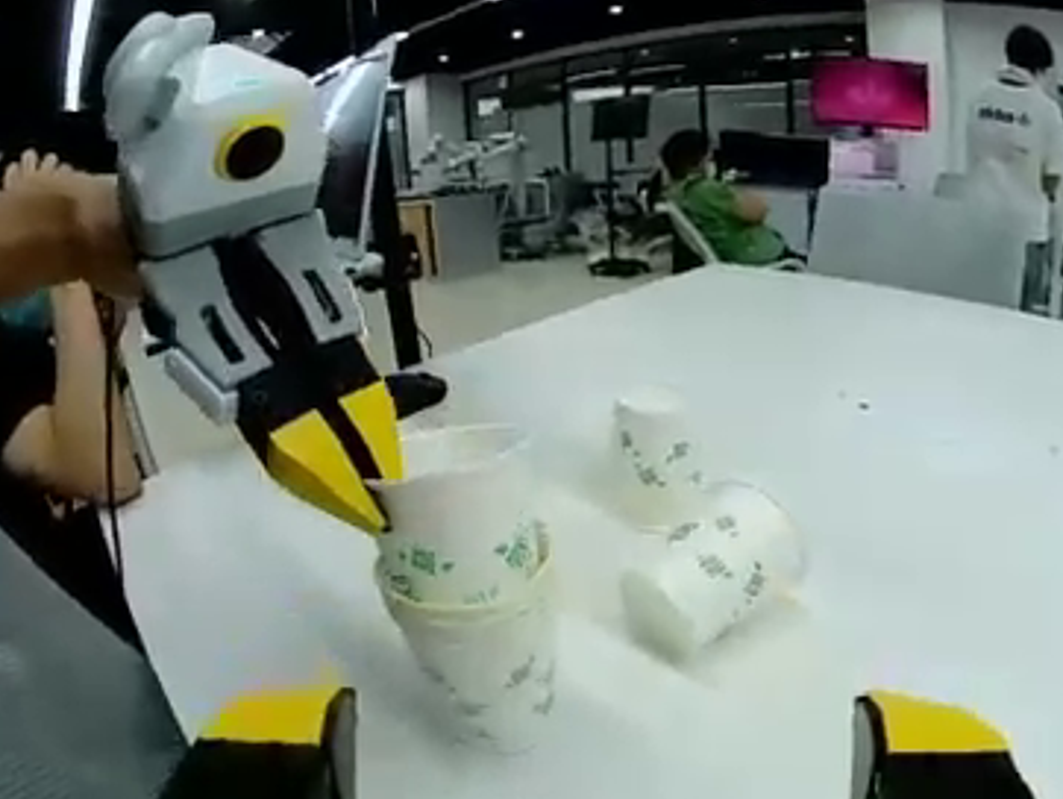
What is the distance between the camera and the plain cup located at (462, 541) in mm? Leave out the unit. 205
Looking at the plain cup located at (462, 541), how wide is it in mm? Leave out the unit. 51
